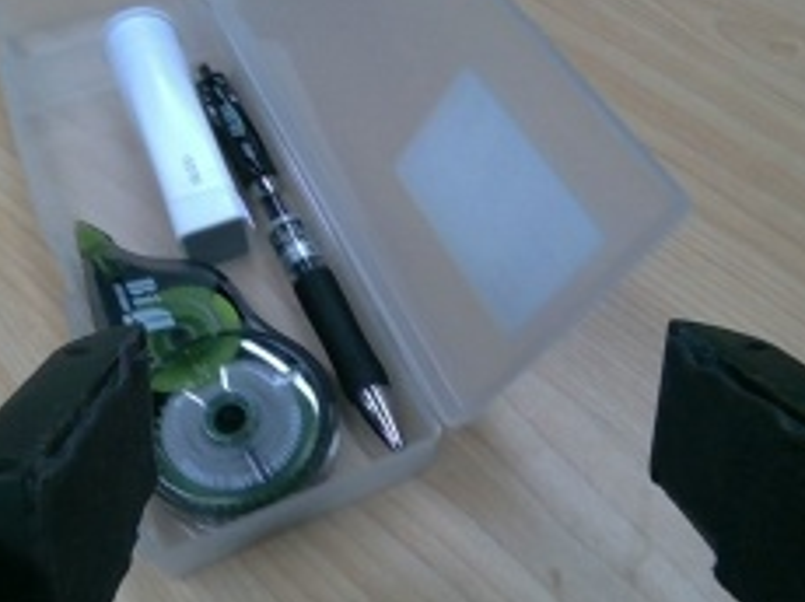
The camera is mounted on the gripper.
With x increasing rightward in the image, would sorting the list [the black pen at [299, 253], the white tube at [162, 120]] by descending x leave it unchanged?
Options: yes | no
yes
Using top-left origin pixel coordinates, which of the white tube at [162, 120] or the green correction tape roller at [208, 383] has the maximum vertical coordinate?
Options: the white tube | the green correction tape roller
the green correction tape roller
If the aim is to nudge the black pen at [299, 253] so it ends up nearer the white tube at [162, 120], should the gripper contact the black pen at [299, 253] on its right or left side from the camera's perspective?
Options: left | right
right
